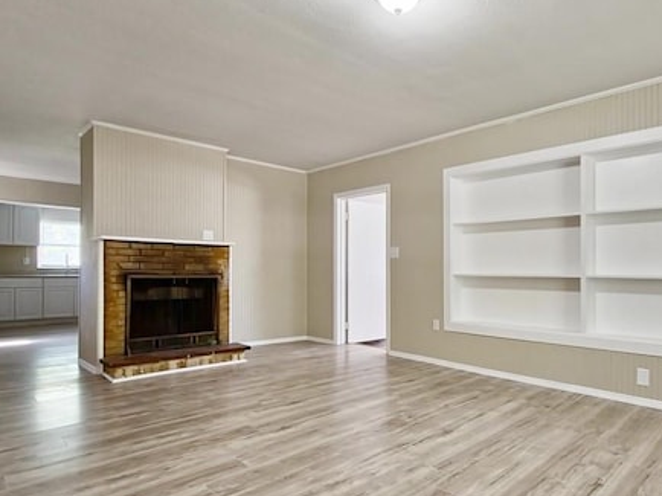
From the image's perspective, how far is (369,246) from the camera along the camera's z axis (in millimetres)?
6821

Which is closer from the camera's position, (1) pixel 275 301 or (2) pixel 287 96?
(2) pixel 287 96

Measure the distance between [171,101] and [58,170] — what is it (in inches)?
160

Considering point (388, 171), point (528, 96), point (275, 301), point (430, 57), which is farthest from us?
point (275, 301)

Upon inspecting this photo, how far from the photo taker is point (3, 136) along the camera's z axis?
5.63 meters

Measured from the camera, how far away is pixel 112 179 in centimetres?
502

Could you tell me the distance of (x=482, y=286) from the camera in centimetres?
474

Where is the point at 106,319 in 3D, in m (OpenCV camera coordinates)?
(-2.23, 0.73, 4.88)

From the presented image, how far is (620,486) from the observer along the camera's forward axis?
6.72 feet

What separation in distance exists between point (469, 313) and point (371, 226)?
246cm

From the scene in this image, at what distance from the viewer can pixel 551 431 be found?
2.81 m

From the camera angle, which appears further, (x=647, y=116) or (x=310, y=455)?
(x=647, y=116)

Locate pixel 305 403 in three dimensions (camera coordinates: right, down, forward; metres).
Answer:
(-0.18, 1.24, 3.62)

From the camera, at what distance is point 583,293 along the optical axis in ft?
11.9

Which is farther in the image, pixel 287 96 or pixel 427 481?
pixel 287 96

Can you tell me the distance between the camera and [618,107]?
3.49 meters

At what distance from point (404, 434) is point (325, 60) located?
2.63 m

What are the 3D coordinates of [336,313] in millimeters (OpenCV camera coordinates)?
(113, 945, 6472)

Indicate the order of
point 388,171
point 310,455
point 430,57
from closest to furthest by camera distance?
point 310,455, point 430,57, point 388,171

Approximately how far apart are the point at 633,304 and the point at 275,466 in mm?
3119

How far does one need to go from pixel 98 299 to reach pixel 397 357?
10.7 ft

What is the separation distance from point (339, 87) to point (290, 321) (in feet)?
13.1

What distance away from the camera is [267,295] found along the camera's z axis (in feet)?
21.9
